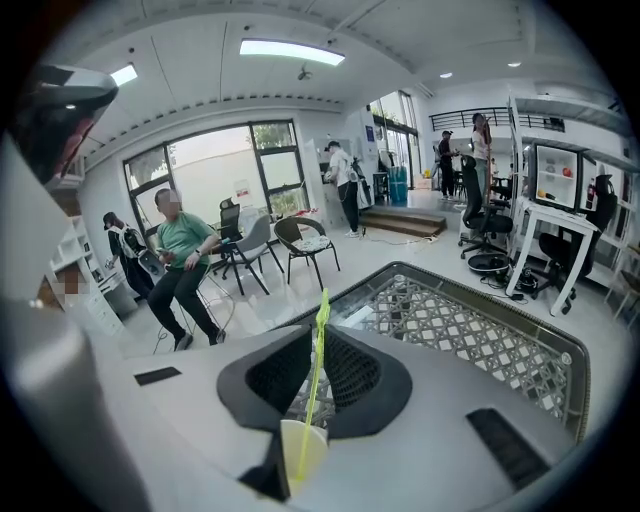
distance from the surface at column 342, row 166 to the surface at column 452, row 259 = 1.88 meters
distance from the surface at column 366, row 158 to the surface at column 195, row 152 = 3.81 meters
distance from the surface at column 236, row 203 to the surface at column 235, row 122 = 1.68 meters
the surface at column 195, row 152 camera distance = 2.00 meters
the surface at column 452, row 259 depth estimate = 1.37 meters
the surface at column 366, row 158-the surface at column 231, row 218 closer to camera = the surface at column 231, row 218
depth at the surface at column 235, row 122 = 2.07 meters
